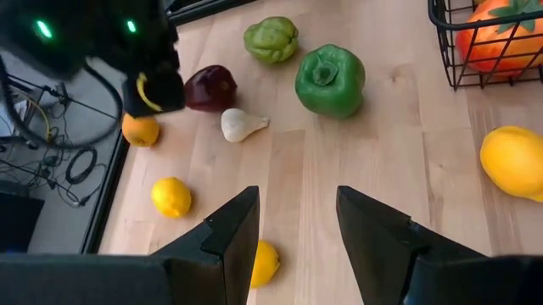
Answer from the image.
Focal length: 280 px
> Would a small move of the gripper to the camera's right take it farther from the garlic bulb?
A: no
B: yes
B: yes
> If the left and right halves of the photo were swapped, would the lemon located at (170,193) end up in the left half?
A: yes
B: no
B: no
> Which side of the frame, left or right, holds the lemon?
A: left
B: right
A: left
